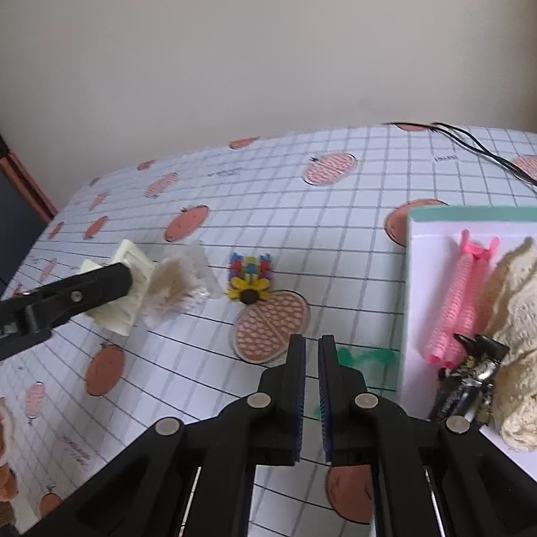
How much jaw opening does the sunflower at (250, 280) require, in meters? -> Around 0.036m across.
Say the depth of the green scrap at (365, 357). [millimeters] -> Around 199mm.
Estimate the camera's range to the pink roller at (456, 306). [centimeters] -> The camera is 17.5cm from the pink roller at (456, 306).
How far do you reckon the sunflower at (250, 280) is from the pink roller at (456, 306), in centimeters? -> Straight line: 15.4cm.
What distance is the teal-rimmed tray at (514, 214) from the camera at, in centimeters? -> The camera is 20.3cm from the teal-rimmed tray at (514, 214).
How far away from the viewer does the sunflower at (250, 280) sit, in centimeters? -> 22.9cm.
